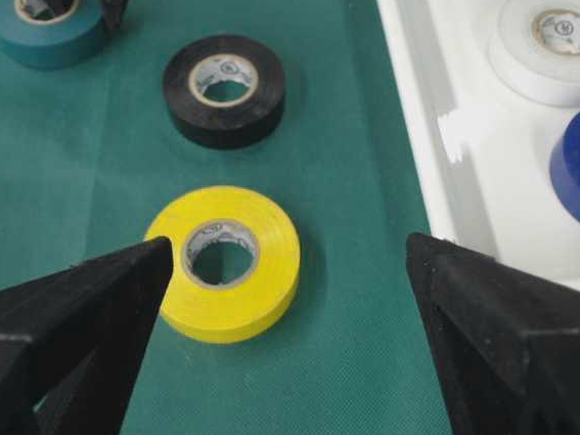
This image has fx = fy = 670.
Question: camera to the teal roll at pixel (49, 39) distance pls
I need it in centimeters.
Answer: 40.0

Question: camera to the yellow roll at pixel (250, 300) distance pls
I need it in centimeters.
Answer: 31.1

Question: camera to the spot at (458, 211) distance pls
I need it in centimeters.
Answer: 35.5

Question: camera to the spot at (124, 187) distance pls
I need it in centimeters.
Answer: 37.4

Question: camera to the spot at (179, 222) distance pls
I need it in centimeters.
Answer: 33.2

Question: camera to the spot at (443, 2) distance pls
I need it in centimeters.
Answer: 43.0

